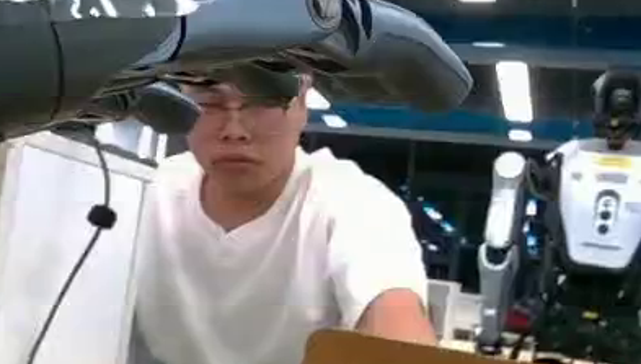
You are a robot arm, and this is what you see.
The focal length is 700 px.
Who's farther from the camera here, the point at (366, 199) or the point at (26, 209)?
The point at (366, 199).
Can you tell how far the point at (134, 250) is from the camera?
Approx. 755 mm.
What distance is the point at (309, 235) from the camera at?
Approx. 916 mm.
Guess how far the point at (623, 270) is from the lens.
Approx. 1886 mm.
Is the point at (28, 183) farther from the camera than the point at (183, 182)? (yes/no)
No.
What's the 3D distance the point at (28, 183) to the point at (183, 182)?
Approx. 403 mm.
